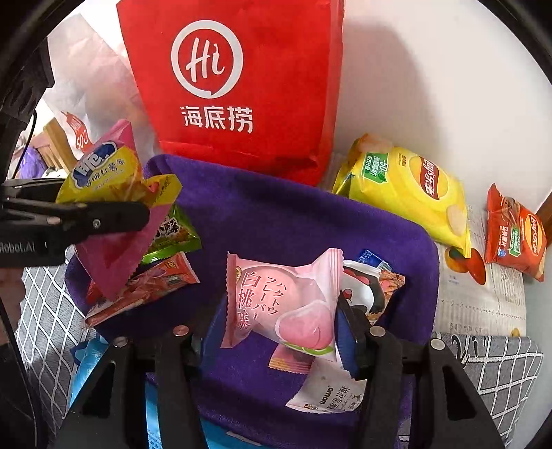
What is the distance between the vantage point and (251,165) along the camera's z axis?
0.224 meters

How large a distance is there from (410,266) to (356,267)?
75mm

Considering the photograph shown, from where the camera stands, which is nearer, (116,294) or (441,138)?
(116,294)

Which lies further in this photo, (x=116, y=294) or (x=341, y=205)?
(x=341, y=205)

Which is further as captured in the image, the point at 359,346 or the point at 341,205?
the point at 341,205

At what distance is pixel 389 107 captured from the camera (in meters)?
0.227

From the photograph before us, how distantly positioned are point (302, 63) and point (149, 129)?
0.826 feet

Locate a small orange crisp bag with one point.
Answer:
[515, 235]

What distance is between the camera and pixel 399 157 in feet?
0.693

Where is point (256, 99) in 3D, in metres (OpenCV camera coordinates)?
(-0.017, -0.109, 0.162)

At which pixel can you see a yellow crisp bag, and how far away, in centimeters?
(404,186), 19.4 centimeters

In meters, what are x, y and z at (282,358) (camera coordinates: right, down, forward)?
(0.005, 0.100, 0.138)

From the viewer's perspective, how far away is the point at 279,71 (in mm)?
134

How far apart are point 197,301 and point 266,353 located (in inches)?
2.89

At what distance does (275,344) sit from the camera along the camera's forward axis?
14.7cm

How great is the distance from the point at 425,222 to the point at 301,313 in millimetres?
179

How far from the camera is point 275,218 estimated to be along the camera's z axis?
21.7 centimetres

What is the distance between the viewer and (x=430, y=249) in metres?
0.160

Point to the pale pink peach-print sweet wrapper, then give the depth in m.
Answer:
(283,301), 0.097 m

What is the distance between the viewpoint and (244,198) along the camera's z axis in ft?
0.750
